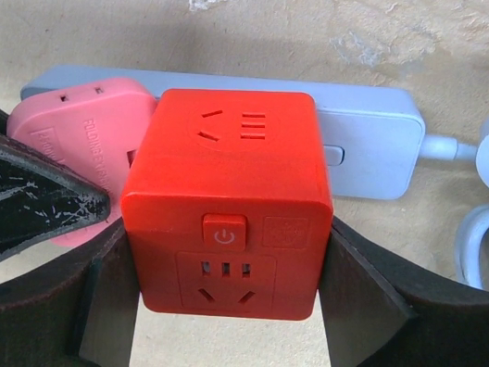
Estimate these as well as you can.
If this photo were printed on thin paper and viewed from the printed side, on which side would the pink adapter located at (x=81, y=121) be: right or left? left
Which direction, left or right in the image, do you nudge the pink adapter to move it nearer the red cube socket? right
